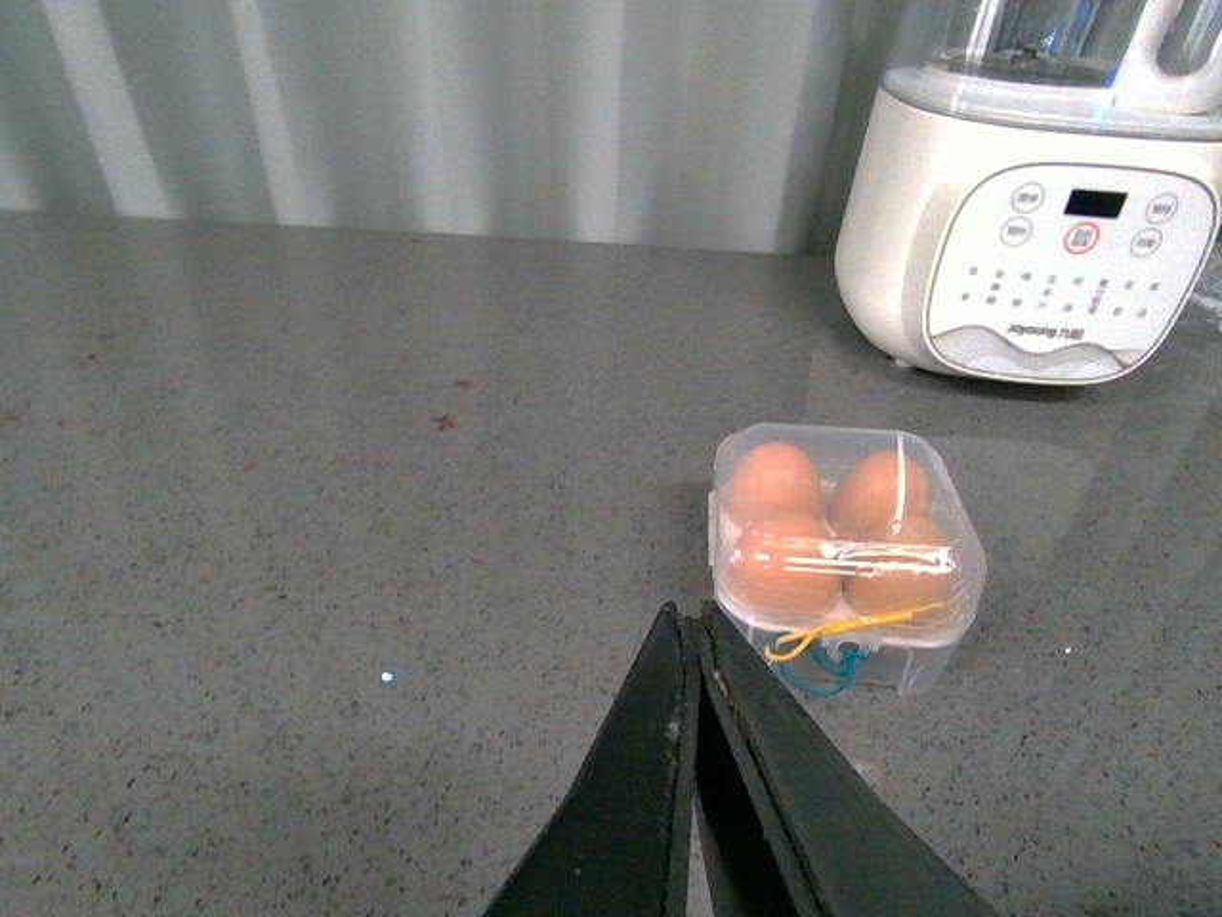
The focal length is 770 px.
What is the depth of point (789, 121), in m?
0.668
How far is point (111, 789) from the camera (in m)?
0.252
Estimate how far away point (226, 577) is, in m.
0.336
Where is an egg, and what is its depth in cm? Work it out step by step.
Location: (884, 488)
Edges: (829, 509), (925, 474)
Apparent span = sqrt((925 - 829)^2 + (509 - 474)^2) = 102 px
Real span: about 4.3 cm
Depth = focal length * real span / apparent span = 770 * 4.3 / 102 = 32.5 cm
